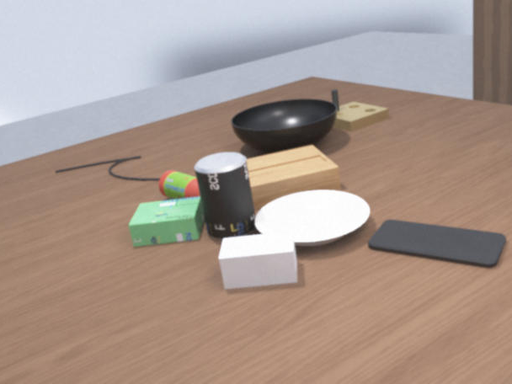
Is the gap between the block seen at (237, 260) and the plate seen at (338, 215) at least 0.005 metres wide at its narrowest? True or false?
True.
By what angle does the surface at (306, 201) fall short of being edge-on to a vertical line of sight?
55 degrees.
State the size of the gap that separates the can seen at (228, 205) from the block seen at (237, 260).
0.071 metres.
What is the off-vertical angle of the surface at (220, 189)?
0 degrees.
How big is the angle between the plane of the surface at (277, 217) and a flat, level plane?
32 degrees.
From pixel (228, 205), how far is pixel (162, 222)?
0.105 metres.
